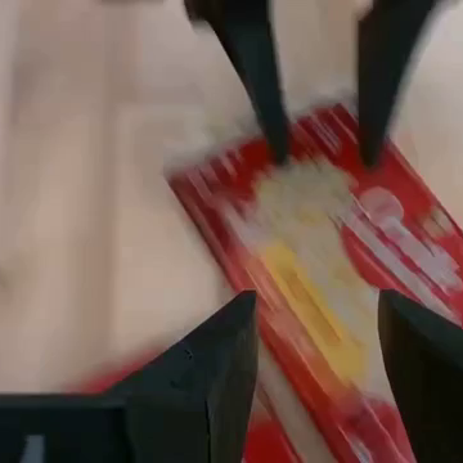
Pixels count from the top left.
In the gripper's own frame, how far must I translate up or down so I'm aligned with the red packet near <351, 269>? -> Down by 2.1 centimetres
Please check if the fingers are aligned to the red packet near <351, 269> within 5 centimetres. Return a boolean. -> True
